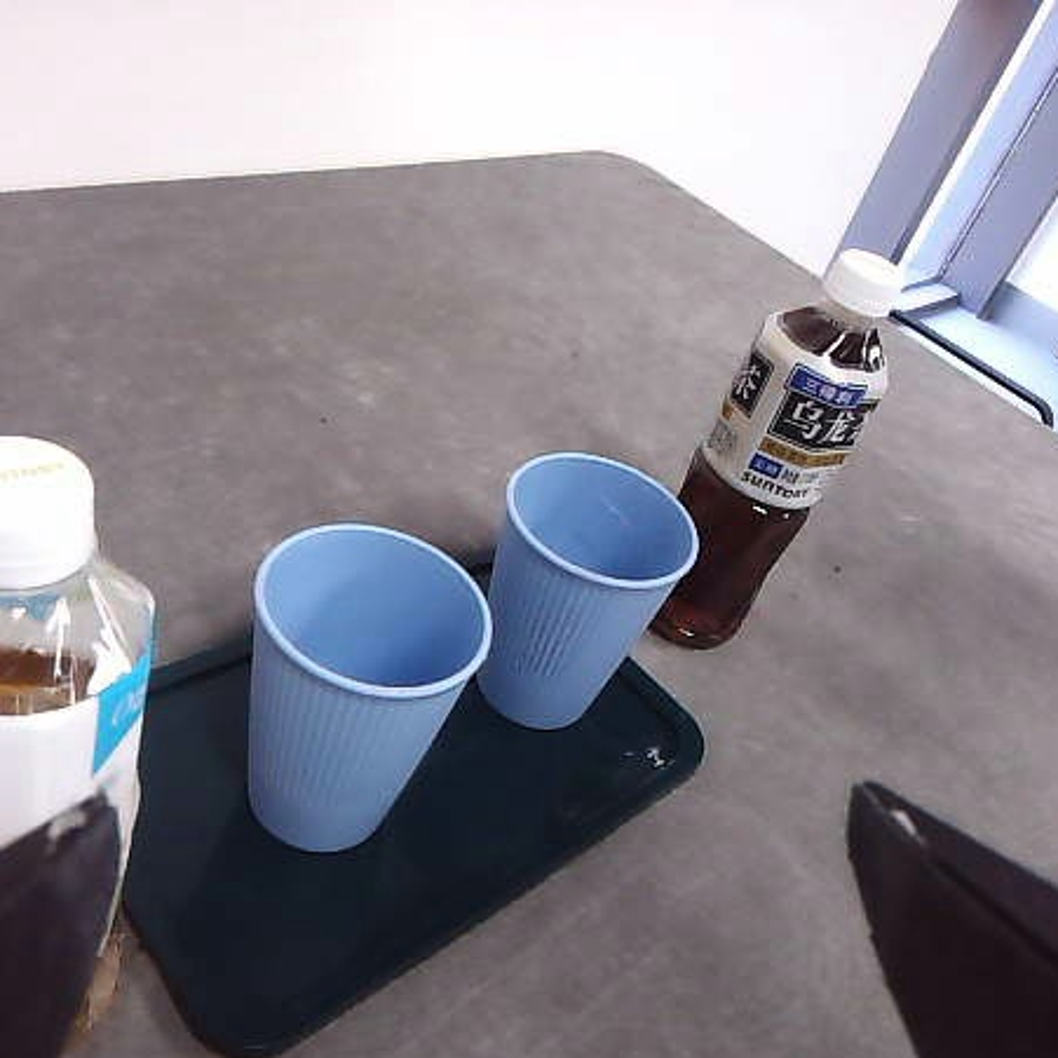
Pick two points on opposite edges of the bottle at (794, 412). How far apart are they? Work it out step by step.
Actual size ≈ 21.6 cm
Edges: (673, 642), (877, 256)
Size in the image = √((877 - 673)² + (642 - 256)²) = 437 px
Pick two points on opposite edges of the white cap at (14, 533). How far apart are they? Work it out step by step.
Actual size ≈ 3.2 cm
Edges: (14, 437), (14, 587)
Size in the image = 587 - 437 = 150 px
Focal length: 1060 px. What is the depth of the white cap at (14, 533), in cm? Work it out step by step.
Distance from the camera = focal length · actual size / size in the image = 1060 · 3.2 / 150 = 22.6 cm
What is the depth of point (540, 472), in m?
0.468
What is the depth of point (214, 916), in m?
0.386
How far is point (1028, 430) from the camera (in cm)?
91.8
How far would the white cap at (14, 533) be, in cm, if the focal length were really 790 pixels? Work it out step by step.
Distance from the camera = focal length · actual size / size in the image = 790 · 3.2 / 150 = 16.9 cm
